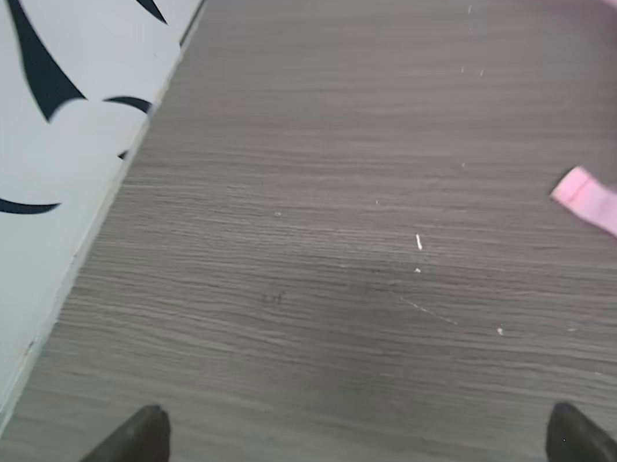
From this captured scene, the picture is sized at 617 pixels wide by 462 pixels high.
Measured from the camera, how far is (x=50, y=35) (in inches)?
13.86

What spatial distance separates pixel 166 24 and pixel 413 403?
0.459m

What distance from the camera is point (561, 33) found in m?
0.281

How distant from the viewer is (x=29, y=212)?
1.141 ft

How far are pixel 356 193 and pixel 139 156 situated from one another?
19.6cm

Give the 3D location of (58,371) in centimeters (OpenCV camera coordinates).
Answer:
(-15.9, 8.4, 27.7)

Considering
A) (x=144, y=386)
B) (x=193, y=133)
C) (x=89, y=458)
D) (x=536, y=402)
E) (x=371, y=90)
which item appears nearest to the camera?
(x=89, y=458)

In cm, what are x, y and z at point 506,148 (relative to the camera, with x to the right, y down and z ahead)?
(13.7, -5.3, 25.1)

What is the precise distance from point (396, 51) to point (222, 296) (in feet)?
0.763

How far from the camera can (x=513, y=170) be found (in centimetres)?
24.4

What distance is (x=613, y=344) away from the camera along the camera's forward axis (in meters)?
0.188

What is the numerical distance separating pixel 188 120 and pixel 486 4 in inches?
10.96

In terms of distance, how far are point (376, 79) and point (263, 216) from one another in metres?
0.141

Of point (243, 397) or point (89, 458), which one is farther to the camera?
point (243, 397)

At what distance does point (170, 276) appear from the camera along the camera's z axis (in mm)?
285

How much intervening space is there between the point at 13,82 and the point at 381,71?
0.967ft

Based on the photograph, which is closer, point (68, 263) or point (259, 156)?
point (259, 156)

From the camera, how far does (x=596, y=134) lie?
237 mm

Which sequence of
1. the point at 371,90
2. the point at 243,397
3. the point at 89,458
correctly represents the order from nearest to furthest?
the point at 89,458
the point at 243,397
the point at 371,90

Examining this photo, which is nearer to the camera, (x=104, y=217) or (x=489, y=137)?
(x=489, y=137)

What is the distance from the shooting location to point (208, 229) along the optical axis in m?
0.294

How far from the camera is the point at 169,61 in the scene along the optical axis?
470mm

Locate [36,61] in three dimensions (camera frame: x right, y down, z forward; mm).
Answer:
(-225, -133, 345)
